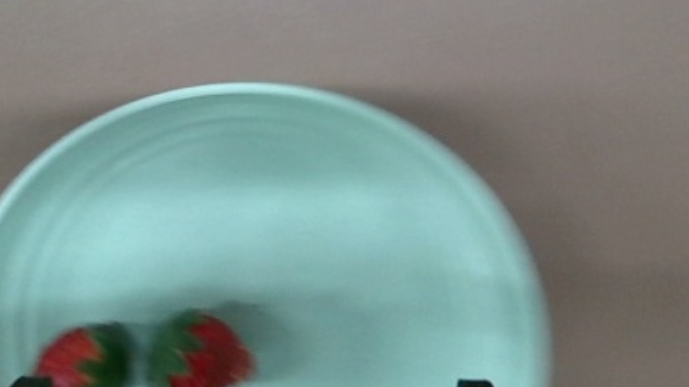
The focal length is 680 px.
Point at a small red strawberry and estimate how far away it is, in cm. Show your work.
Position in the image: (198, 358)
Edge pixels: (147, 379), (235, 335)
Size in pixels = √((235 - 147)² + (379 - 335)²) = 98 px
Physical size ≈ 3.3 cm
Distance = focal length · physical size / size in pixels = 680 · 3.3 / 98 = 22.9 cm
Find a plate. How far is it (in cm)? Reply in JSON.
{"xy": [297, 212], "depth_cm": 24.0}
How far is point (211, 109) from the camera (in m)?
0.22
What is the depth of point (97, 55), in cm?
23.5
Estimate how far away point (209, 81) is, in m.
0.24
